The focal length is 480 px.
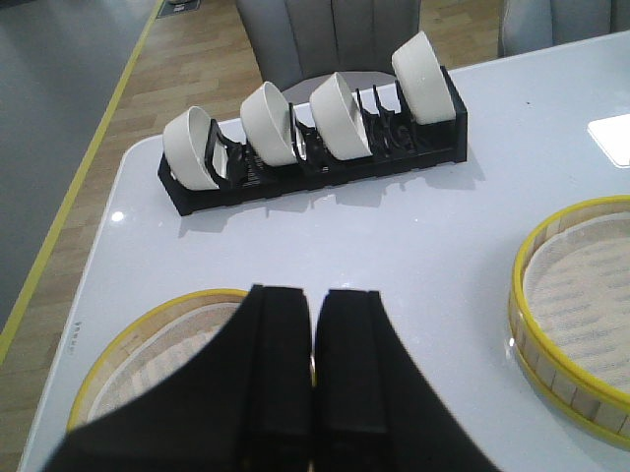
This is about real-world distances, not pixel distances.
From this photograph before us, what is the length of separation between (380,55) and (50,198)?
163.6 centimetres

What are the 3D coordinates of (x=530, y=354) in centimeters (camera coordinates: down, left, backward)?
(11.8, -18.0, -40.9)

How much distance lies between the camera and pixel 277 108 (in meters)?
0.646

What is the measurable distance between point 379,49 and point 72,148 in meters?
1.781

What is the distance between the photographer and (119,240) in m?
0.665

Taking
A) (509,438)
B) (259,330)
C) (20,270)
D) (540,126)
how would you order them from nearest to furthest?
1. (259,330)
2. (509,438)
3. (540,126)
4. (20,270)

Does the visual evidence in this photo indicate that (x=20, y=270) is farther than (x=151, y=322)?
Yes

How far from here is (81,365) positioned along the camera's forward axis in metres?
0.534

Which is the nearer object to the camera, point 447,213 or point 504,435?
point 504,435

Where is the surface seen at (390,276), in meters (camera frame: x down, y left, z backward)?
(0.070, -0.083, -0.535)

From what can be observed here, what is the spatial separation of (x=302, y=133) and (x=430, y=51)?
0.215 m

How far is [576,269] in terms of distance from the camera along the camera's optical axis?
1.506 ft

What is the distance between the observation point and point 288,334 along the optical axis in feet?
0.312

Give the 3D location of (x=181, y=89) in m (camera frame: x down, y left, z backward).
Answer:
(-0.708, 0.765, -2.763)

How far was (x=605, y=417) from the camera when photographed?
0.363 metres

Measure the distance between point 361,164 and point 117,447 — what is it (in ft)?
1.950

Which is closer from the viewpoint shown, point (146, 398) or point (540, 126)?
point (146, 398)

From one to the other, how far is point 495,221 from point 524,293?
0.145 metres

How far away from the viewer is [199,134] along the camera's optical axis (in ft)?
2.124

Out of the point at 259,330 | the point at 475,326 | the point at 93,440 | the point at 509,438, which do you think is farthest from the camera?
the point at 475,326

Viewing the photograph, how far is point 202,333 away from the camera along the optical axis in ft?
1.631

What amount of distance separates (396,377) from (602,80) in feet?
2.545

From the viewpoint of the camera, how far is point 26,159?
243.6 cm
